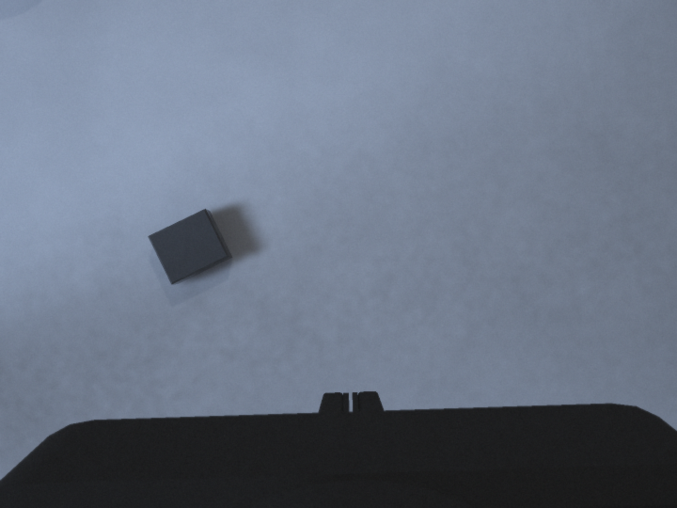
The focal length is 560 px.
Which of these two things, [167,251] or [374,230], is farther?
[374,230]

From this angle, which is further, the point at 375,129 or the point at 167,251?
the point at 375,129

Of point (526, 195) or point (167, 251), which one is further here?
point (526, 195)

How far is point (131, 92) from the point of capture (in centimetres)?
33.9

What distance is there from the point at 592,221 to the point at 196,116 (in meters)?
0.251

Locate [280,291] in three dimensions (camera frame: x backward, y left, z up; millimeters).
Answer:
(-339, 35, -22)

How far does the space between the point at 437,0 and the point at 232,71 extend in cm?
13.4

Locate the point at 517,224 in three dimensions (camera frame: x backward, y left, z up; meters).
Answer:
(-0.347, -0.110, 0.018)

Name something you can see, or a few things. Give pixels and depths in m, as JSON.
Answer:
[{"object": "block", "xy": [190, 246], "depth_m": 0.322}]

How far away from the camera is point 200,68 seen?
34.1 cm

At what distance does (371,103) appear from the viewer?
34.5 cm

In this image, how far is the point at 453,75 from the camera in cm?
34.8

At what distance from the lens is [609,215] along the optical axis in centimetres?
34.9

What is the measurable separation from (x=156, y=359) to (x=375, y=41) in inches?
9.20

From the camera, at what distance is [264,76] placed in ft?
1.123

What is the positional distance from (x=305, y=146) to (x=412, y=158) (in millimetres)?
66

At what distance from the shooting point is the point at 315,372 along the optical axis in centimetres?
33.9

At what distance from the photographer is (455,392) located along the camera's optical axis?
1.123ft
